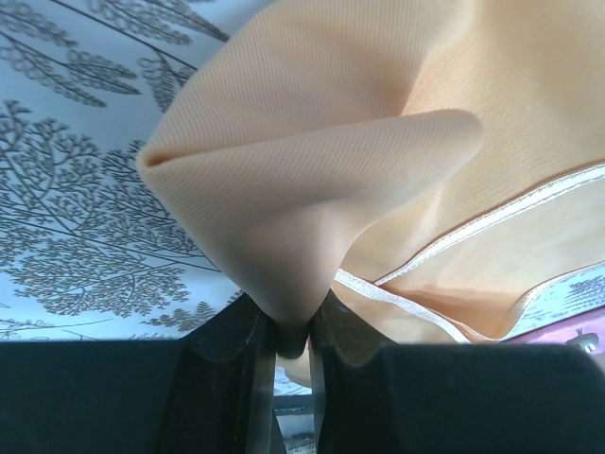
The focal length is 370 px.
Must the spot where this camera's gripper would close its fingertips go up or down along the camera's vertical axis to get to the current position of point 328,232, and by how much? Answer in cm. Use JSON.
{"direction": "up", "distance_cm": 1.8}

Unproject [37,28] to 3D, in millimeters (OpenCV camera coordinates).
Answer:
(-44, -34, 62)

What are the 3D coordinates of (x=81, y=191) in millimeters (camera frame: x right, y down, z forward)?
(-55, -10, 95)

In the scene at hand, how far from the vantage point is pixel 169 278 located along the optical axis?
14.2cm

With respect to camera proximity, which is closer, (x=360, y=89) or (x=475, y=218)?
(x=360, y=89)

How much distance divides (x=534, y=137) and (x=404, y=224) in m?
0.049

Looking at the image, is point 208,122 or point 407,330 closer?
point 208,122

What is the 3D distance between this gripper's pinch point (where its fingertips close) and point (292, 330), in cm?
3.1

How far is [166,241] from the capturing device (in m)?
0.121

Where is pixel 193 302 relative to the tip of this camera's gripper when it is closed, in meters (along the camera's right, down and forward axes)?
(-0.044, 0.014, 0.015)

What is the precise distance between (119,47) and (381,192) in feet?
0.194

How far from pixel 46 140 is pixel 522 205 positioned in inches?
5.89

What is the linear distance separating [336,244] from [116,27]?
6.8cm

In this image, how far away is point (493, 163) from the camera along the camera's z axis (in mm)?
118

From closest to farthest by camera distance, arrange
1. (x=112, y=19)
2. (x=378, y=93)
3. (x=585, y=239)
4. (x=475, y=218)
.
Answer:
(x=112, y=19) < (x=378, y=93) < (x=475, y=218) < (x=585, y=239)

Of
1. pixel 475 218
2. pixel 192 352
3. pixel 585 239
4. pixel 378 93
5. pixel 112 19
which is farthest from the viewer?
pixel 585 239

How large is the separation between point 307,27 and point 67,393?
0.069m

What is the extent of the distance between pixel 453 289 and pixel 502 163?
0.112 metres

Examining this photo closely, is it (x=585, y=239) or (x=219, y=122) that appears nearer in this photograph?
(x=219, y=122)

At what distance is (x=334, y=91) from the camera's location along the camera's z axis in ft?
0.265

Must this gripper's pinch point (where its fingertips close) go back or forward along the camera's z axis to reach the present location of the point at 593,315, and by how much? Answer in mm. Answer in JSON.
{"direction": "forward", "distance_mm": 211}

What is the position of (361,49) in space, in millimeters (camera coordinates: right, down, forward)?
(14, -37, 75)

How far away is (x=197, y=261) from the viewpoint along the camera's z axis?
5.33 inches

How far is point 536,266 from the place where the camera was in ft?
0.696

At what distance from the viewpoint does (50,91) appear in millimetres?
71

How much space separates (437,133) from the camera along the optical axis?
0.254ft

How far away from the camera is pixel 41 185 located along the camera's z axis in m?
0.091
